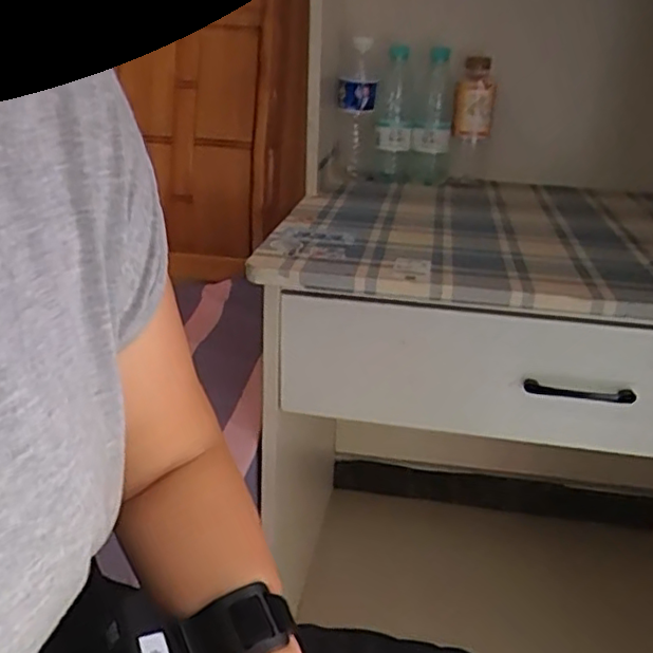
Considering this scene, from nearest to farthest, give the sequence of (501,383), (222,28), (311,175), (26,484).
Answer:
(26,484) < (501,383) < (311,175) < (222,28)

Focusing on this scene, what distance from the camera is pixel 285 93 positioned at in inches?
42.49

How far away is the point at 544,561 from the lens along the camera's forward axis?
4.630ft

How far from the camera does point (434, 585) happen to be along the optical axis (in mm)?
1366

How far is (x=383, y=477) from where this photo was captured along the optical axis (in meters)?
1.515

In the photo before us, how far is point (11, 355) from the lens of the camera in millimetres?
228

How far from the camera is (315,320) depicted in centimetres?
76.2

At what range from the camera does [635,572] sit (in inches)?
52.38

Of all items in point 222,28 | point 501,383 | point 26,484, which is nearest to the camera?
point 26,484

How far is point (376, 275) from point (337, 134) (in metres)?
0.479

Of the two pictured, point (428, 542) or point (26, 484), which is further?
point (428, 542)

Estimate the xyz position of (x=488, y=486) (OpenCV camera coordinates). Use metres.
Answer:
(0.358, 0.353, 1.485)

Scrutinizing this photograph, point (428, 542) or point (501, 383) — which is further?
point (428, 542)

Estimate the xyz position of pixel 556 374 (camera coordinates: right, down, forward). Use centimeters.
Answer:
(25.2, 5.3, 73.9)

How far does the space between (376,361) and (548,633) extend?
2.731 feet

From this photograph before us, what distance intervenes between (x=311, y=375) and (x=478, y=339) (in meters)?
0.193

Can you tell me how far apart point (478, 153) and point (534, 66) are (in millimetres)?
359

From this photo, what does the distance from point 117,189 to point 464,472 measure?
129.1 cm

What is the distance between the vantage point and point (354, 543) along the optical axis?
56.54 inches

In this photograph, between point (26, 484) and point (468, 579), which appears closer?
point (26, 484)

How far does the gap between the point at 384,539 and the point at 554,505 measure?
383 millimetres

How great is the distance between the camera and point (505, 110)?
55.13 inches

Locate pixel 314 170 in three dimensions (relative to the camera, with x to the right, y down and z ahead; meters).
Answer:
(-0.018, -0.229, 0.989)
